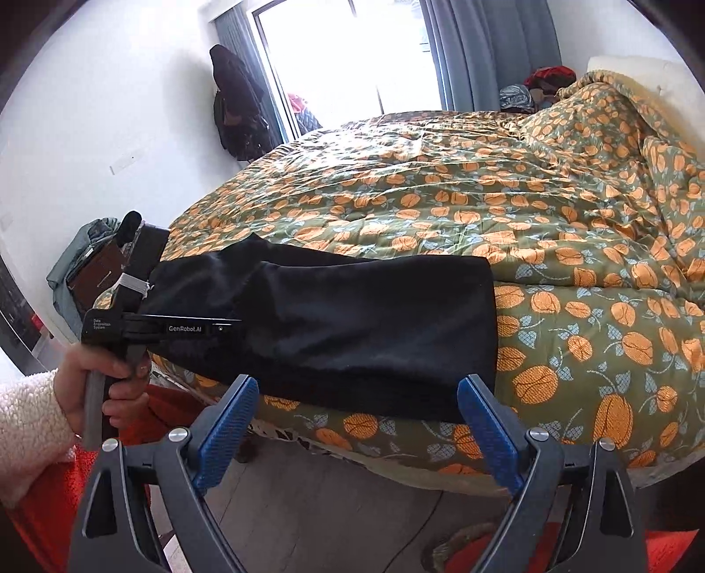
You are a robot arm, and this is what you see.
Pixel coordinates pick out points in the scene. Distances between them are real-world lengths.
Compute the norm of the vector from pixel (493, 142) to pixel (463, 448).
Around 959mm, point to point.

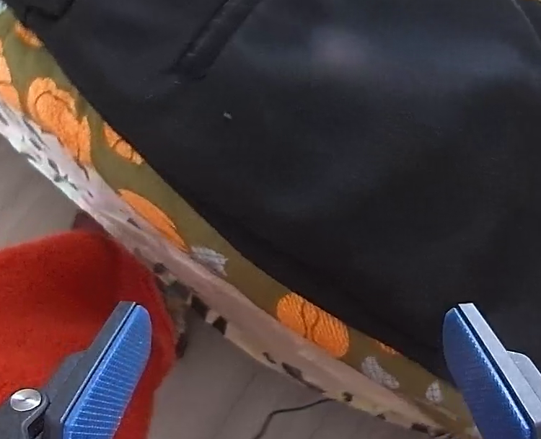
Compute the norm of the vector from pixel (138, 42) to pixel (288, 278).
Around 104mm, point to point.

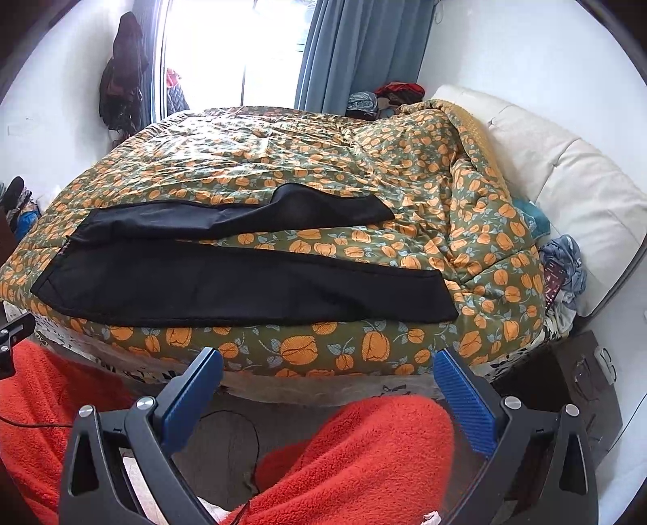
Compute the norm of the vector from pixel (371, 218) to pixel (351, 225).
Around 67mm, point to point.

